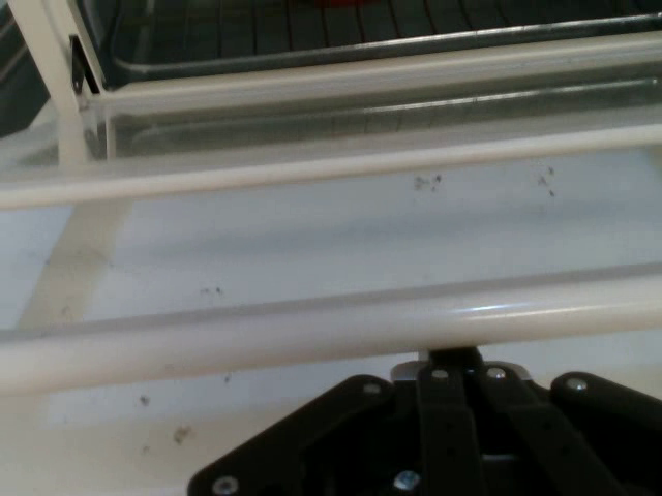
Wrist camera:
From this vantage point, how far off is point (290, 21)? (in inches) 15.9 in.
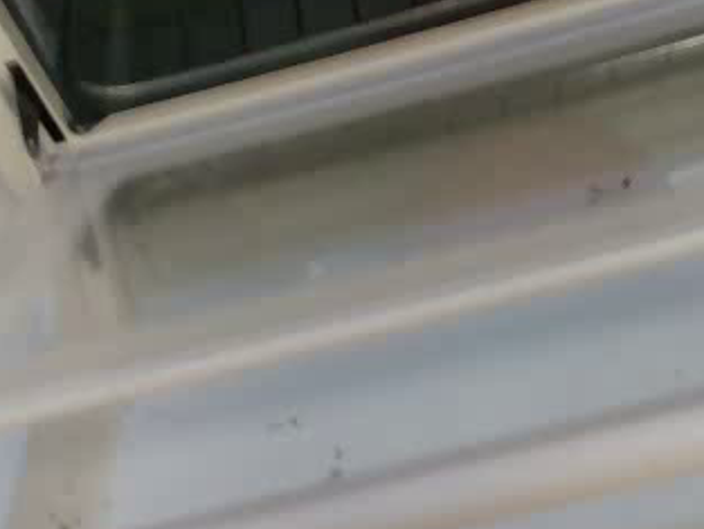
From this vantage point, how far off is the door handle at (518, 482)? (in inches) 11.6 in.
